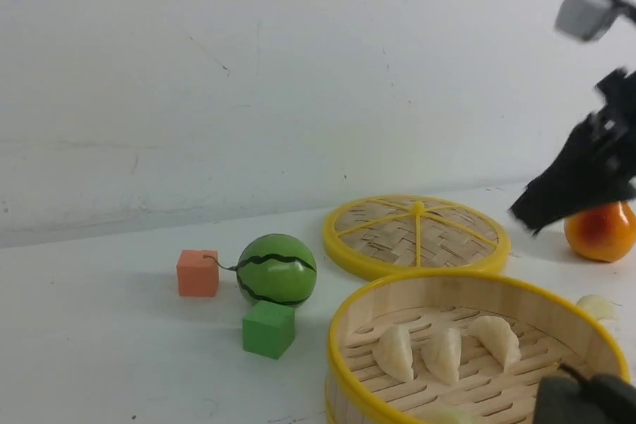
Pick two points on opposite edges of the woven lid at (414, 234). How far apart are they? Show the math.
Actual size: about 20.4 cm
Edges: (323, 240), (503, 229)
Size in pixels = sqrt((503 - 323)^2 + (240 - 229)^2) = 180 px
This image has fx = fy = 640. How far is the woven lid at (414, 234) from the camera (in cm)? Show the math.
Depth = focal length * actual size / size in pixels = 640 * 20.4 / 180 = 72.5 cm
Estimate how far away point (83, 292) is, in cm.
62.4
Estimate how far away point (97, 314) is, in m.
0.591
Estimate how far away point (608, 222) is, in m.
0.699
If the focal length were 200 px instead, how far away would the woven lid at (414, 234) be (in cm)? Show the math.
Depth = focal length * actual size / size in pixels = 200 * 20.4 / 180 = 22.7 cm
